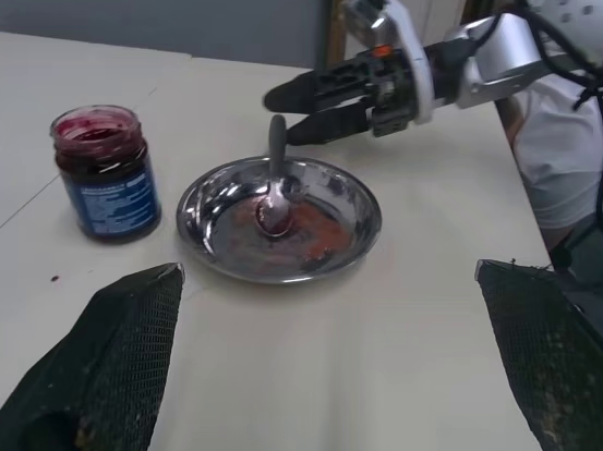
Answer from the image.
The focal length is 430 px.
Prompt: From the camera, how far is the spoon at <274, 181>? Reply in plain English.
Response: In camera coordinates, the spoon at <274, 181> has a depth of 330mm.

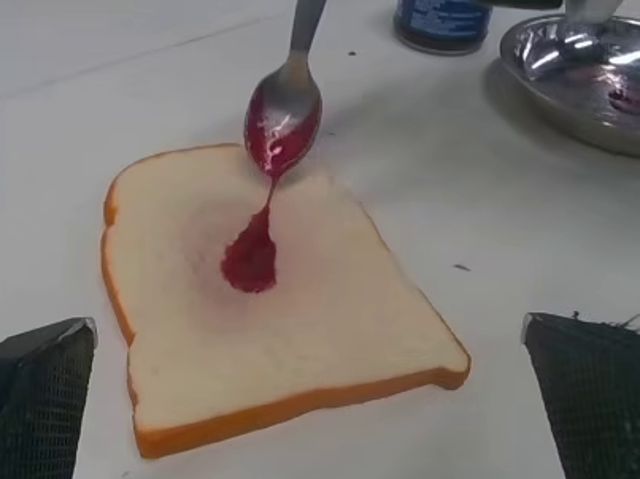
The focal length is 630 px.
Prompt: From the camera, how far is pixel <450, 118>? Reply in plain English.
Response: In camera coordinates, pixel <450, 118> has a depth of 341mm.

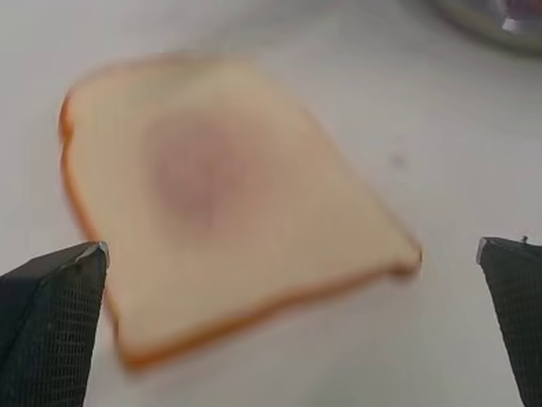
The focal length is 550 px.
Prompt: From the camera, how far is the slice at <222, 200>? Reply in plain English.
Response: In camera coordinates, the slice at <222, 200> has a depth of 201mm.

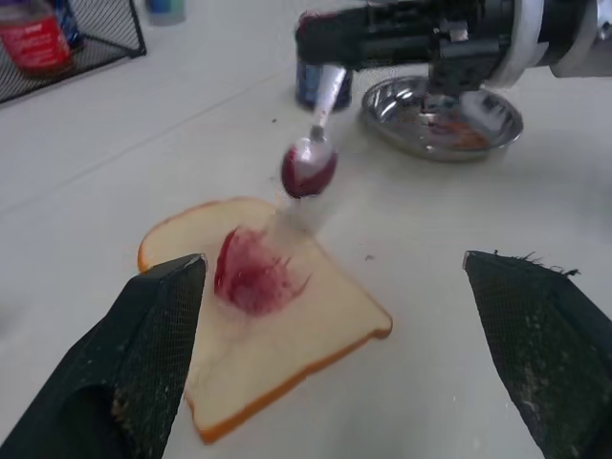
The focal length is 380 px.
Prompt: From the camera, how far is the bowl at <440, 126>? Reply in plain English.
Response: In camera coordinates, the bowl at <440, 126> has a depth of 354mm.

